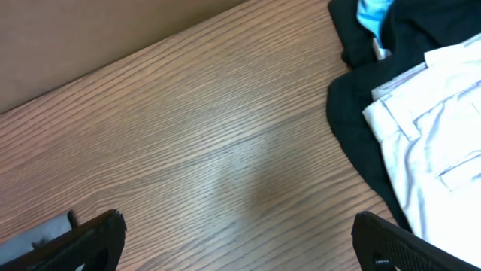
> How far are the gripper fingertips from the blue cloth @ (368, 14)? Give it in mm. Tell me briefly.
Approximately 301 mm.
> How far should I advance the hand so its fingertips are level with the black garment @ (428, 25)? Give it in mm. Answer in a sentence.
I'd say 224 mm.
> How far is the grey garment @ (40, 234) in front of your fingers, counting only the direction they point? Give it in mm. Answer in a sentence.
I'd say 152 mm.
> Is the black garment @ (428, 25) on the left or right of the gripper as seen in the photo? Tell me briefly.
Going by the photo, right.
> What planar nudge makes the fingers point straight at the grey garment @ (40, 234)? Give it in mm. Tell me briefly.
251 mm to the left and 171 mm down, roughly.
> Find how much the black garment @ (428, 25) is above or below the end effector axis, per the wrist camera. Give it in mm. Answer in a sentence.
The black garment @ (428, 25) is 70 mm up.
